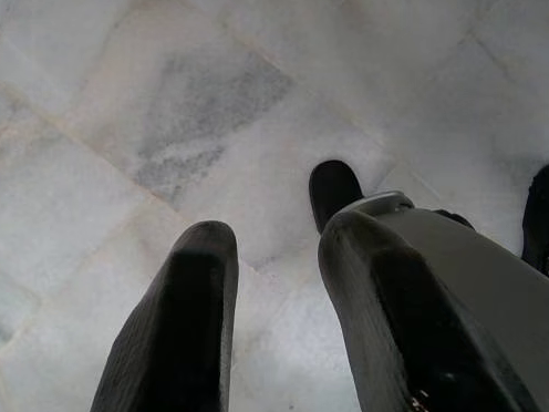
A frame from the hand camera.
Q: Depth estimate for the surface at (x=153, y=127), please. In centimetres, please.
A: About 63.9 centimetres
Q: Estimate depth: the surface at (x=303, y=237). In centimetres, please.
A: About 65.3 centimetres
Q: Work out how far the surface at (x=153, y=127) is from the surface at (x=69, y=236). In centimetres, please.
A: About 20.8 centimetres
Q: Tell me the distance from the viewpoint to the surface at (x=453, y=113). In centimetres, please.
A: About 63.8 centimetres
